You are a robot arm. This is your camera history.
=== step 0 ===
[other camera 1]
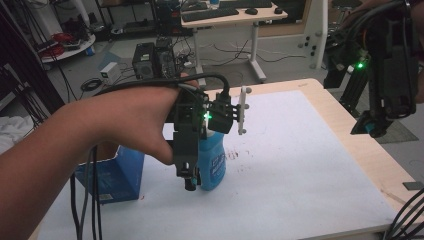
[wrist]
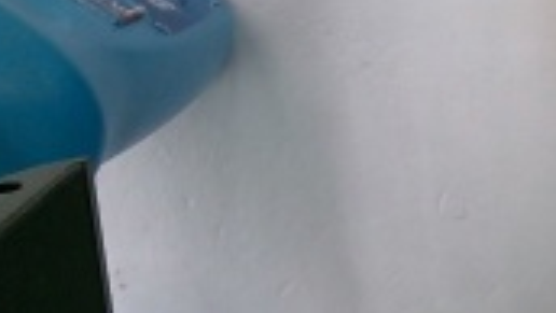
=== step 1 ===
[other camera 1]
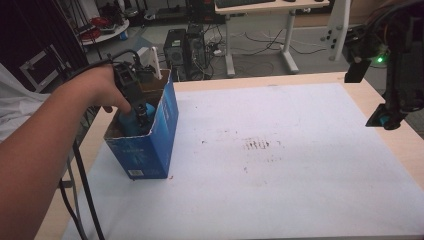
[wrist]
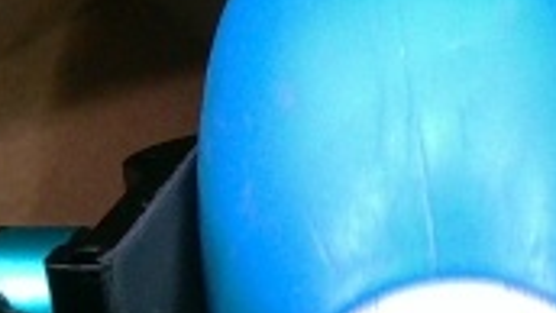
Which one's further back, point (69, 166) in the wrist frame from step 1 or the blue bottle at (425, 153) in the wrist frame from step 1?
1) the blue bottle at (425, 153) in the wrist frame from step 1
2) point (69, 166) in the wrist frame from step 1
2
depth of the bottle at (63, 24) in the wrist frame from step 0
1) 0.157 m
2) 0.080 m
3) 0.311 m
1
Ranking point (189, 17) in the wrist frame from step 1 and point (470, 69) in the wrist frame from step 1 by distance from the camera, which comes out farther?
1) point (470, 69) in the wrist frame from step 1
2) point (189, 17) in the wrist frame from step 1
2
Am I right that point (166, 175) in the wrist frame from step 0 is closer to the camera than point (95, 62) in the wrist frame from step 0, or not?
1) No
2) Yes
1
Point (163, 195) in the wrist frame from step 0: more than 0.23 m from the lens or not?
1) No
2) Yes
2
